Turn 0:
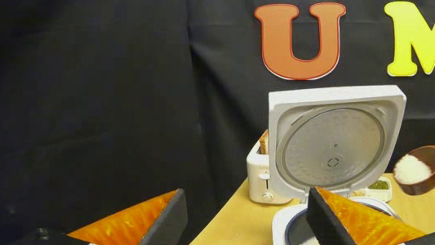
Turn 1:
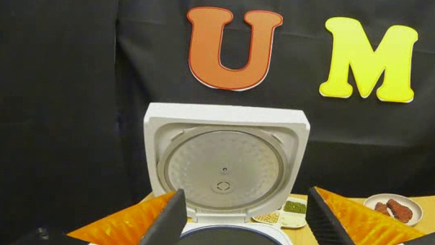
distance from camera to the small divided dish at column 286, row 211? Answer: around 25.5 inches
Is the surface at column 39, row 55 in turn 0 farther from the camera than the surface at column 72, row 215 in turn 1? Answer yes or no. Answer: no
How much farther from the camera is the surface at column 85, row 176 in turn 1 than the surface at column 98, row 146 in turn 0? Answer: 4.4 inches
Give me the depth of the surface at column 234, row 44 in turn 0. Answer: around 34.2 inches
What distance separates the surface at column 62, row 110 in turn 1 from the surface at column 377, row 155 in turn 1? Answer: around 40.5 inches
